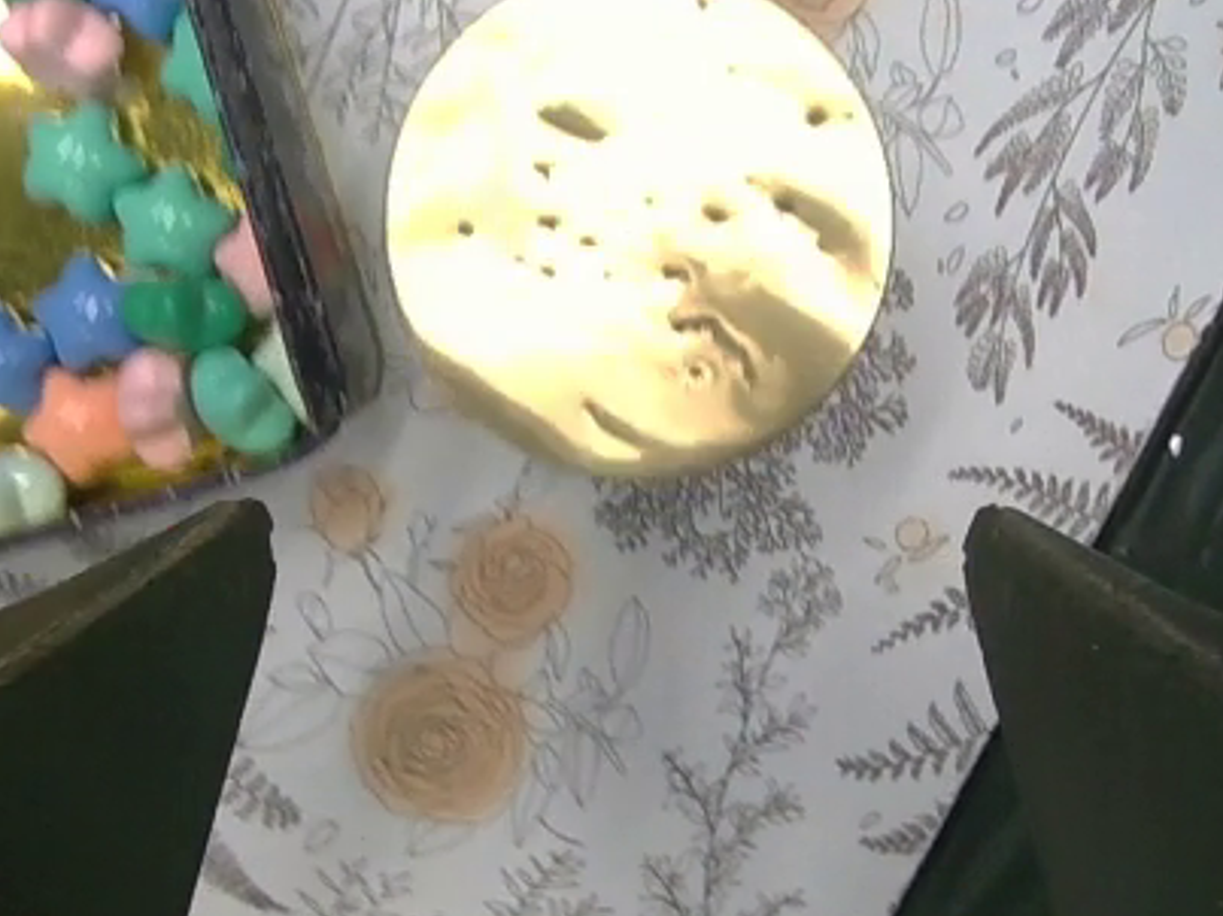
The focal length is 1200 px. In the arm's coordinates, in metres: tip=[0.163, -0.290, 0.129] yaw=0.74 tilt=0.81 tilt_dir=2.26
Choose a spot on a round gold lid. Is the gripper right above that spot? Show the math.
Round gold lid: at (641, 198)
Spot straight below the gripper: (605, 480)
Gap right in the picture: about 0.006 m
Gap up in the picture: about 0.046 m
Picture right, in the arm's axes = (cos(yaw), sin(yaw)) = (cos(0.74), sin(0.74)) = (0.738, 0.674)
Picture up, in the arm's axes = (-sin(yaw), cos(yaw)) = (-0.674, 0.738)
Move = gap right * picture right + gap up * picture up = 0.006 * (0.738, 0.674) + 0.046 * (-0.674, 0.738) = (-0.027, 0.038) m
New position = tip + move = (0.163, -0.290) + (-0.027, 0.038) = (0.136, -0.252) m
Distance to move = sqrt((-0.027)^2 + 0.038^2) = 0.047 m
Lined up (within 0.02 m)? 0.047 >= 0.02, so no
